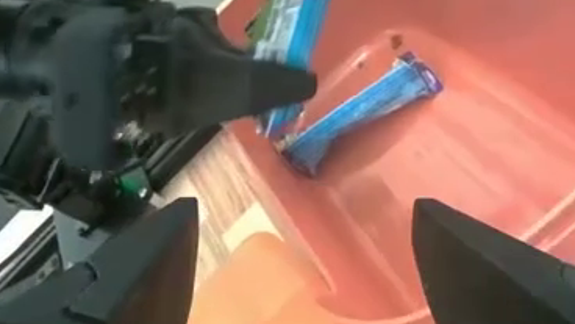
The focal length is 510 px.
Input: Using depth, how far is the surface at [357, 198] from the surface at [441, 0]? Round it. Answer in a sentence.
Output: The distance separating the surface at [357, 198] and the surface at [441, 0] is roughly 15 centimetres.
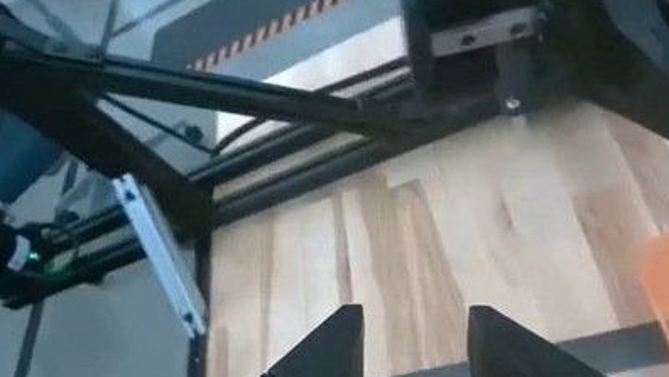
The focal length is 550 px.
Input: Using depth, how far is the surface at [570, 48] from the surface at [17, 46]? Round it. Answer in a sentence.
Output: The distance separating the surface at [570, 48] and the surface at [17, 46] is roughly 34 centimetres.
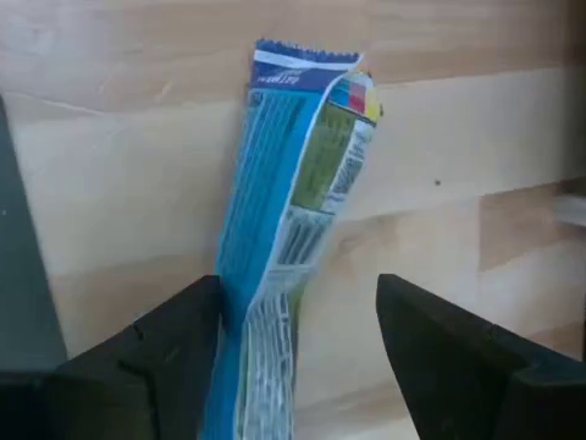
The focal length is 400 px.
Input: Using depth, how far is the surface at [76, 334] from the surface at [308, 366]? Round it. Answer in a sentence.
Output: The distance separating the surface at [76, 334] and the surface at [308, 366] is roughly 8 centimetres.
